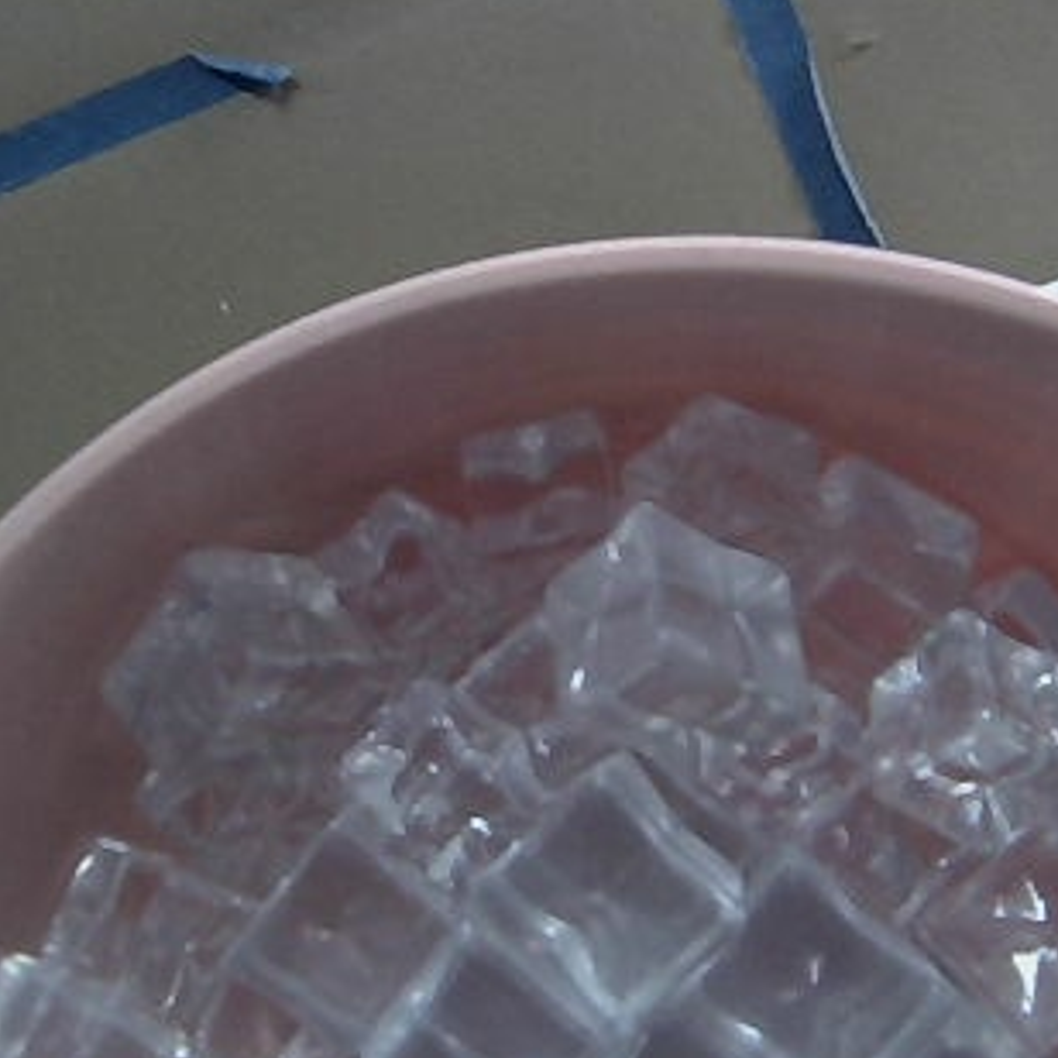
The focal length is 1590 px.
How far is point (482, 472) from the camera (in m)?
0.202
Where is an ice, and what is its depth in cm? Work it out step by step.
Position in the image: (977, 740)
Edge pixels: (904, 657), (1049, 813)
Size in pixels = √((1049 − 904)² + (813 − 657)²) = 213 px
Physical size ≈ 2.5 cm
Distance from the camera = focal length × physical size / size in pixels = 1590 × 2.5 / 213 = 18.7 cm
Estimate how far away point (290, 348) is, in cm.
15.7
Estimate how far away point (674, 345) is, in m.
0.177
